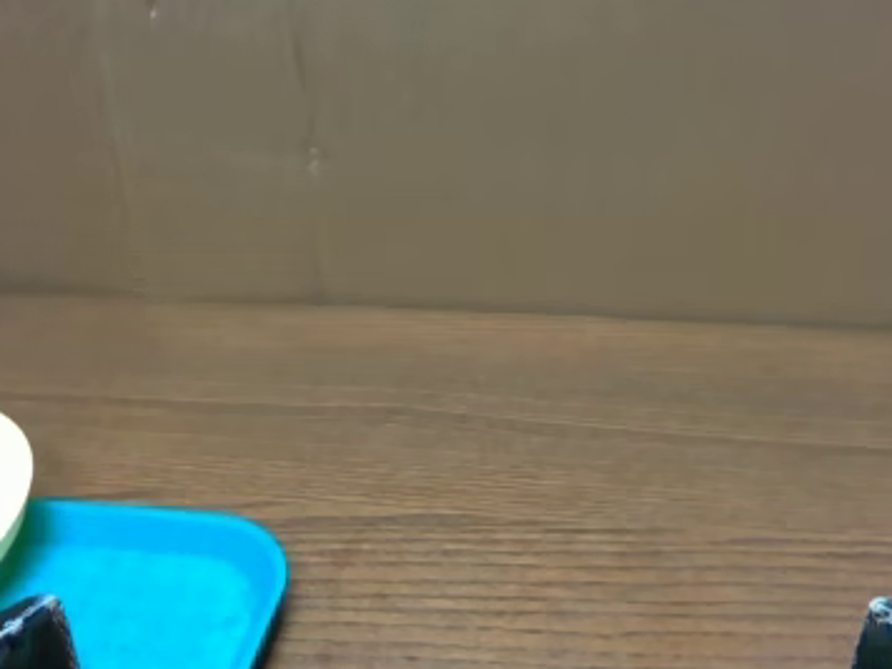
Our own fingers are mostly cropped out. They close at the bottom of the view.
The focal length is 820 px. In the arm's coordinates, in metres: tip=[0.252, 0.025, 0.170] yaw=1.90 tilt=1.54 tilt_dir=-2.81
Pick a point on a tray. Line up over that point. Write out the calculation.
Tray: pixel (166, 610)
Spot straight below the gripper: below the picture
Offset right in the picture ≈ -0.124 m
Offset up in the picture ≈ 0.187 m
Picture right, in the arm's axes = (cos(yaw), sin(yaw)) = (cos(1.90), sin(1.90)) = (-0.323, 0.946)
Picture up, in the arm's axes = (-sin(yaw), cos(yaw)) = (-0.946, -0.323)
Move = offset right · picture right + offset up · picture up = -0.124 · (-0.323, 0.946) + 0.187 · (-0.946, -0.323) = (-0.137, -0.178) m
Target = tip + move = (0.252, 0.025) + (-0.137, -0.178) = (0.115, -0.153) m
Length of the move = √((-0.137)² + (-0.178)²) = 0.225 m
Lined up before moving (within 0.02 m)? 0.225 ≥ 0.02, so no
